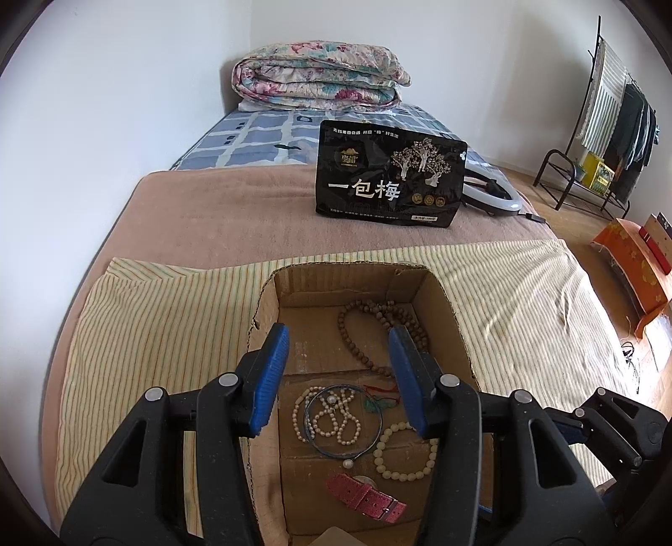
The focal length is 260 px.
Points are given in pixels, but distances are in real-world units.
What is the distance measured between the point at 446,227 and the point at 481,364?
25.5 cm

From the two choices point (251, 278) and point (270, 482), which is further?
point (251, 278)

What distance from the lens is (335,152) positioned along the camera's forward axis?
356 millimetres

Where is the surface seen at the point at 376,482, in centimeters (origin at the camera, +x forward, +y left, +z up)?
(16.1, -3.4, -18.7)

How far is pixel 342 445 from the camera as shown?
0.611 feet

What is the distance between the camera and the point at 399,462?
17.4cm

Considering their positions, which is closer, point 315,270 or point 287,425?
point 287,425

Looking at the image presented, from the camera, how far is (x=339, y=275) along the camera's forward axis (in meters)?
0.260

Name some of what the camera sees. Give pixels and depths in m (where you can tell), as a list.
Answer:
- cardboard box [431, 306]: 0.254 m
- pearl strand [332, 414]
- thin blue wire hoop [374, 441]
- pink watch strap [366, 498]
- striped cloth [147, 328]: 0.234 m
- cream bead bracelet [401, 454]

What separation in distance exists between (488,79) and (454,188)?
5.306 feet

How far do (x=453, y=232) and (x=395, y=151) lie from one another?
0.574ft

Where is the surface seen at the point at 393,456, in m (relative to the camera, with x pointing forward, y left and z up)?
(0.179, -0.050, -0.170)

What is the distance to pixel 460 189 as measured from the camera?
37.7 cm

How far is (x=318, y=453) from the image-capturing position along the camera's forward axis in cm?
17.9

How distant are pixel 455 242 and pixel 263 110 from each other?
0.942m

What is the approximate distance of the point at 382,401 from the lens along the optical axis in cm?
21.6

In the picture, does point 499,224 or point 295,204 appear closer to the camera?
point 295,204

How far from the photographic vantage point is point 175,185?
0.437 meters
